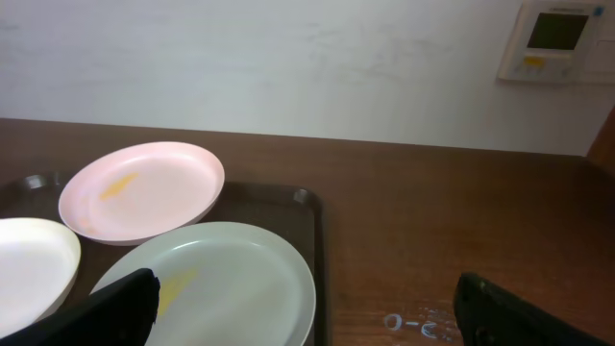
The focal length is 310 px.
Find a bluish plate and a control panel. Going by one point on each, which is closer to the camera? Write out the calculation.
Bluish plate: at (231, 279), depth: about 30.0 cm
Control panel: at (562, 38), depth: about 53.4 cm
Depths: 30.0 < 53.4
Closer to the camera: bluish plate
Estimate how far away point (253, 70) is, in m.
0.572
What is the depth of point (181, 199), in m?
0.404
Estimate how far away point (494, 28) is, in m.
0.534
